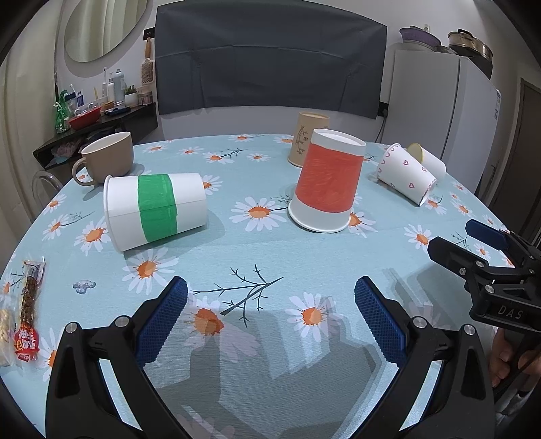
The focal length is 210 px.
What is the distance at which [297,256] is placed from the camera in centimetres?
18.4

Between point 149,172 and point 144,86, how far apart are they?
0.783 metres

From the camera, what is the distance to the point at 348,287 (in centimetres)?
15.8

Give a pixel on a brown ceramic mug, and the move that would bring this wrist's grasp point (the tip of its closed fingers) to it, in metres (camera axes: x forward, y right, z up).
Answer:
[108, 156], offset (0.114, -0.254, 0.135)

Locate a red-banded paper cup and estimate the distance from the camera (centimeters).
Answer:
(326, 186), 18.5 centimeters

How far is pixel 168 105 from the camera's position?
80.6cm

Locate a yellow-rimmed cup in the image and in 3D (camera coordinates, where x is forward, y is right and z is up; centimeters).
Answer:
(426, 162), at (32.2, 31.6, 11.7)

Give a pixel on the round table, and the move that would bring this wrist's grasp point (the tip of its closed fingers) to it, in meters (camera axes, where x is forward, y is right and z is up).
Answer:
(270, 256), offset (0.052, 0.001, 0.003)

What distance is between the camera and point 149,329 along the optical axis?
0.064 m

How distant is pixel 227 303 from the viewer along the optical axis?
14.3 cm

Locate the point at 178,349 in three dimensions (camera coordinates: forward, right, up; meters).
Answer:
(0.110, -0.061, -0.086)

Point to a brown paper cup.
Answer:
(306,137)

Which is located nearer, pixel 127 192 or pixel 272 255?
pixel 127 192

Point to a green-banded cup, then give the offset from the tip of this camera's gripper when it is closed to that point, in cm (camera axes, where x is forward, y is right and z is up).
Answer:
(156,209), offset (2.1, -9.2, 4.3)

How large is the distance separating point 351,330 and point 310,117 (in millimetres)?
292

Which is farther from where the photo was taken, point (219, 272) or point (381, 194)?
point (381, 194)

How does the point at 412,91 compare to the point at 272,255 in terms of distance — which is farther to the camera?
the point at 412,91

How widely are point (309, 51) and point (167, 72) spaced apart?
67.3cm

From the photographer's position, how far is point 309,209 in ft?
0.660

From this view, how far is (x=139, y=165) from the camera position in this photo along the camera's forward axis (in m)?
0.330

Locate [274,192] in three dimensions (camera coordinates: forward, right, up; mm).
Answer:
(267, 5, 36)

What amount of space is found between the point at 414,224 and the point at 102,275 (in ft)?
1.201

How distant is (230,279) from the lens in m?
0.160
